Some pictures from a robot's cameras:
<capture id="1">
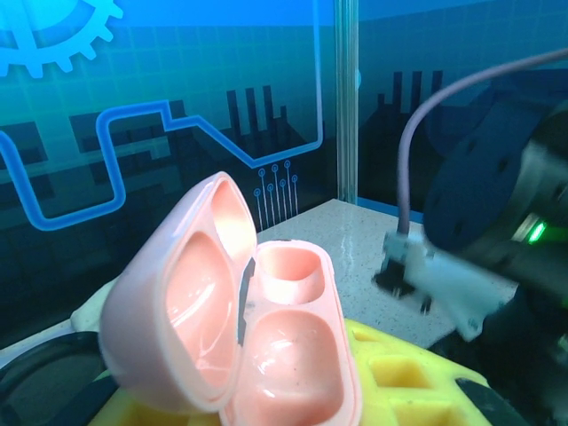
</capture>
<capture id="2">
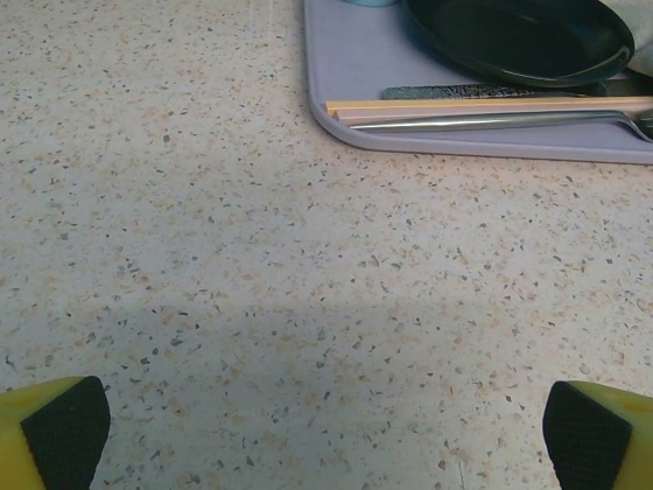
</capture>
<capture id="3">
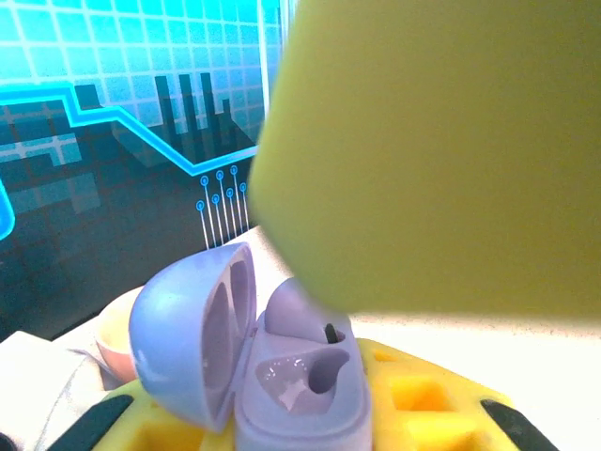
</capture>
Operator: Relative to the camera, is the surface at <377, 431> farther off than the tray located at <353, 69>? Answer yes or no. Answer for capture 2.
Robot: No
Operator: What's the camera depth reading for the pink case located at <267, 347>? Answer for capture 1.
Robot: 6.5 cm
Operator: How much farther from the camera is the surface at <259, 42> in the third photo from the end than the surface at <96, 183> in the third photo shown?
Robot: 17.8 cm
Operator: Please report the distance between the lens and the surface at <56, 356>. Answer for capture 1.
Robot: 43.1 cm
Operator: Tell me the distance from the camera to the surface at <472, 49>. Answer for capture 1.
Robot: 61.5 cm
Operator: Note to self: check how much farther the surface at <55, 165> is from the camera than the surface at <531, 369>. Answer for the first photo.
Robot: 31.4 cm
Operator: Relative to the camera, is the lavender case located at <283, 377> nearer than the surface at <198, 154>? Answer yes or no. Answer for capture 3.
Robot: Yes
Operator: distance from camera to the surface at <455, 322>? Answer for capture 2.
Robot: 18.4 cm
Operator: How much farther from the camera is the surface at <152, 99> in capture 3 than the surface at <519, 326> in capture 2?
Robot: 33.1 cm
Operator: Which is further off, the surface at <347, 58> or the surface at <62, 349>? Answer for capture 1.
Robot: The surface at <347, 58>
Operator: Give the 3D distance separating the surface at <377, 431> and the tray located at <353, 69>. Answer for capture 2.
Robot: 20.2 cm
